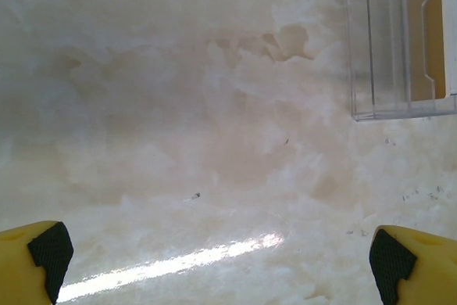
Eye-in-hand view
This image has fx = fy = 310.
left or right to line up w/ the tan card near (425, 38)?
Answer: right
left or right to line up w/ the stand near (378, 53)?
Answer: right
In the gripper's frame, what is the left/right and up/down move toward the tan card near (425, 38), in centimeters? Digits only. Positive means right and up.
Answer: (13.9, 3.5)
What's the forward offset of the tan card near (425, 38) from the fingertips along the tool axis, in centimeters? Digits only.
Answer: 14.3
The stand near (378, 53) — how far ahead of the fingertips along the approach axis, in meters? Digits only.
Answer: 0.195
